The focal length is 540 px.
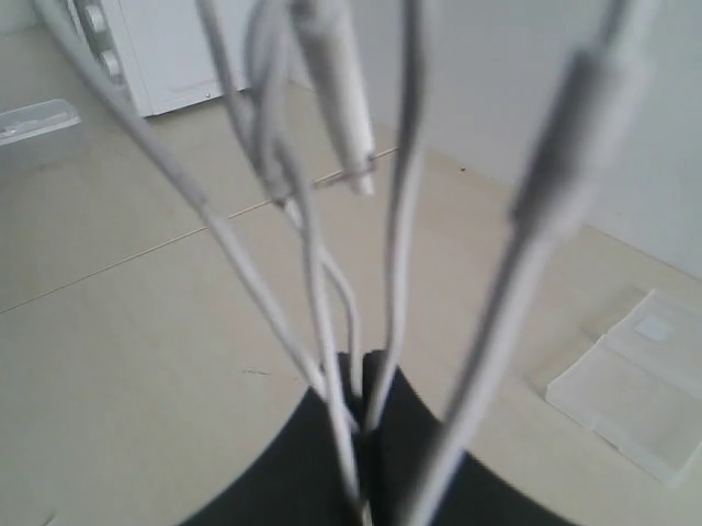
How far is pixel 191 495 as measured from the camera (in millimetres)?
429

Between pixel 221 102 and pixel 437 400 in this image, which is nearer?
pixel 437 400

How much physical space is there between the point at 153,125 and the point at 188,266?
45.3cm

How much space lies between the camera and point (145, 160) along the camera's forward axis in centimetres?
89.1

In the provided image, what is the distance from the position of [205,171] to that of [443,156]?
37.2 centimetres

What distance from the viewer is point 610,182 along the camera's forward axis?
2.049ft

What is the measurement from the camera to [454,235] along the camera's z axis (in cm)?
67.6

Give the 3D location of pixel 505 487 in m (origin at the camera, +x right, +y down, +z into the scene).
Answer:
(0.019, 0.030, 0.067)

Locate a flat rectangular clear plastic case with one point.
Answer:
(636, 378)

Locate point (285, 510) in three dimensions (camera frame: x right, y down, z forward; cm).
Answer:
(-0.7, 3.1, 6.4)

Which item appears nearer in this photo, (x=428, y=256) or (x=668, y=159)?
(x=668, y=159)

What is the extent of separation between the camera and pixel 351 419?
0.318 feet

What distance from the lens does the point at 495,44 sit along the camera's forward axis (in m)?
0.67

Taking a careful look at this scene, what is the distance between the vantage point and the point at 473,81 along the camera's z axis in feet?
2.39

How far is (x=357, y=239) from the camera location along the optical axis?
68.1 centimetres

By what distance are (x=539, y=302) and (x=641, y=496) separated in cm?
20.9

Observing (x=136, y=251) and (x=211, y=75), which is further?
(x=211, y=75)

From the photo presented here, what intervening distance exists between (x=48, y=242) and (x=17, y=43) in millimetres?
1073
